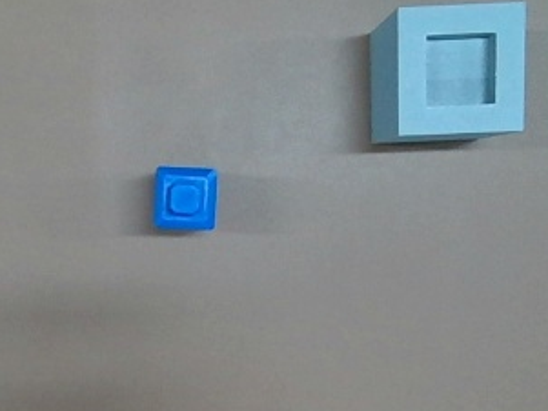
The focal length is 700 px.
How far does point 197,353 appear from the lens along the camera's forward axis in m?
0.588

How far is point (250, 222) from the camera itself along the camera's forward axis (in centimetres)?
59.4

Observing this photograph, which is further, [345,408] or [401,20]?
[345,408]

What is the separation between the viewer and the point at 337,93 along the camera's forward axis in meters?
0.603

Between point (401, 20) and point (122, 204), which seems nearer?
point (401, 20)

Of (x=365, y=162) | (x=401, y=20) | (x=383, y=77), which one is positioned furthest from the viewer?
(x=365, y=162)

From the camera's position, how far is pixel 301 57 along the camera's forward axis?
0.600m

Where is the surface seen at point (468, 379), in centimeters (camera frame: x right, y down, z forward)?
(16.5, 15.0, 61.3)

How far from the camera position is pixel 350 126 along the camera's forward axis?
604 mm

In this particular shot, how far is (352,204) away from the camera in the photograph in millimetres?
603

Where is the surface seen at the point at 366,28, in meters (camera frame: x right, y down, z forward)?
(0.073, -0.143, 0.606)

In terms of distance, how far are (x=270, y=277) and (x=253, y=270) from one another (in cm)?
1.5

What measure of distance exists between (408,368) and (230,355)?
153mm

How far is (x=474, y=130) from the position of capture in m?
0.535

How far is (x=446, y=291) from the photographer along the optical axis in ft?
2.006

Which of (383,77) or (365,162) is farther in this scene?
(365,162)

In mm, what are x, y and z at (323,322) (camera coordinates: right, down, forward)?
(41, 100, 600)

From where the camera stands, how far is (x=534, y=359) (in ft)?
2.032

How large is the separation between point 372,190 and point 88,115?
24.4 centimetres

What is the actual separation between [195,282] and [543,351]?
30.2cm

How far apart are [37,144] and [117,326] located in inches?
6.59

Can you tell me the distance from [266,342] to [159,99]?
0.734 ft

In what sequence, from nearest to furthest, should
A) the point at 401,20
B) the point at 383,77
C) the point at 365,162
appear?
the point at 401,20 → the point at 383,77 → the point at 365,162
